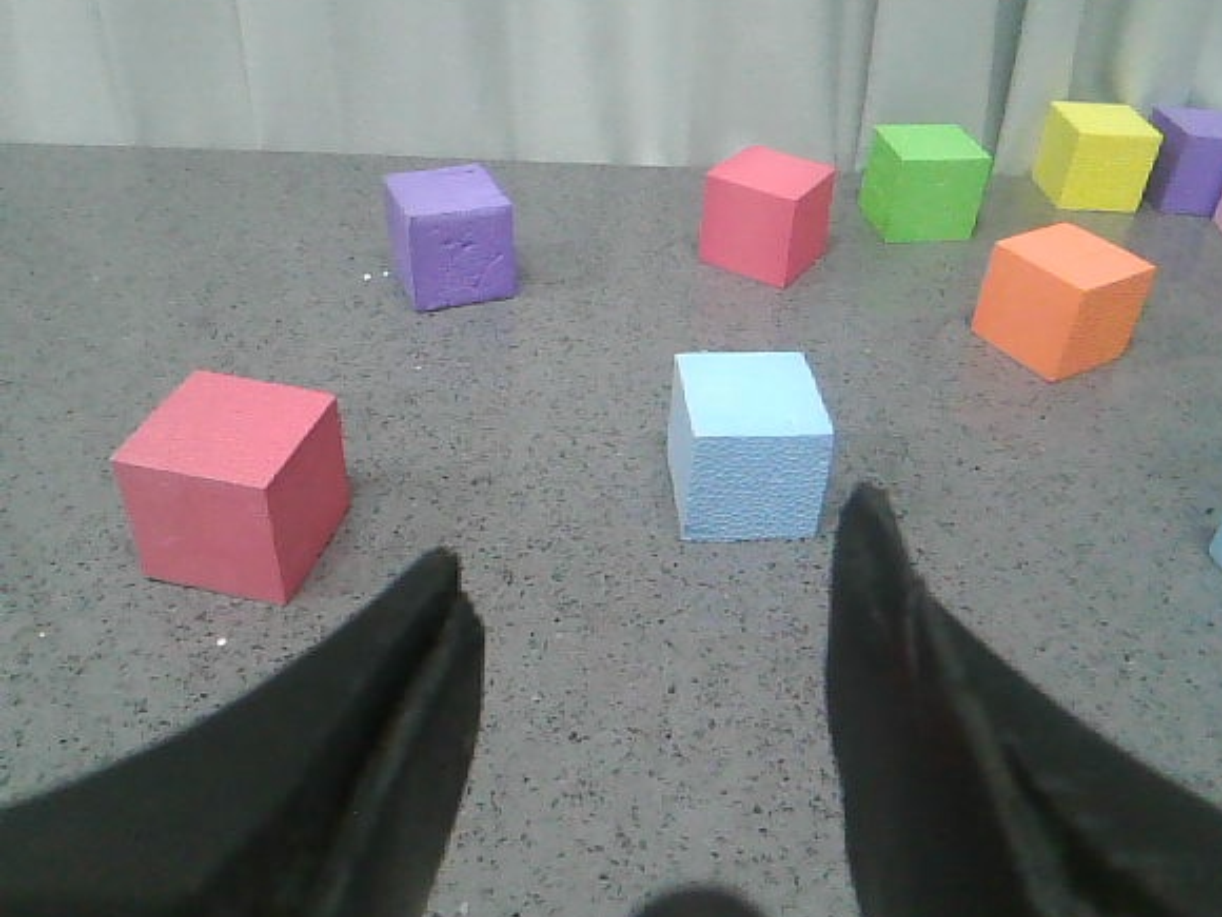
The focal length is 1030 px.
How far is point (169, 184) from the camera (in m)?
0.686
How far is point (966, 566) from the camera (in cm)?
44.3
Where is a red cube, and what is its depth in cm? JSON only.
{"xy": [228, 483], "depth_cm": 36.7}
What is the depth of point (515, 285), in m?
0.594
